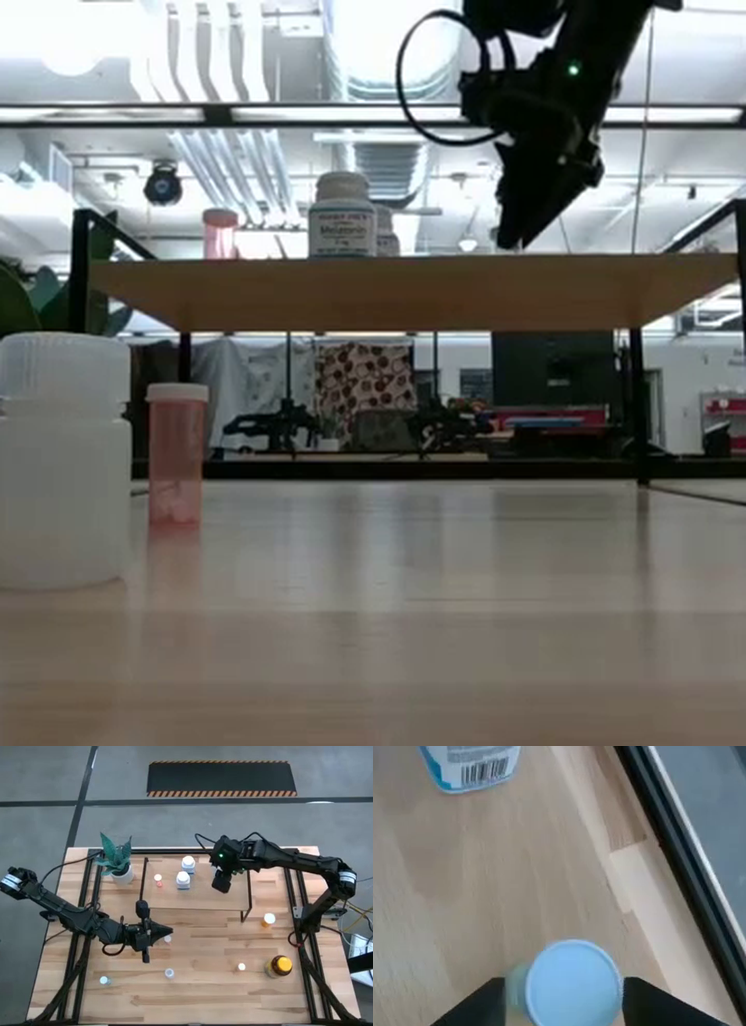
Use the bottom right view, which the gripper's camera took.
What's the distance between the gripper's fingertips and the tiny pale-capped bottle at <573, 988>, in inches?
0.5 inches.
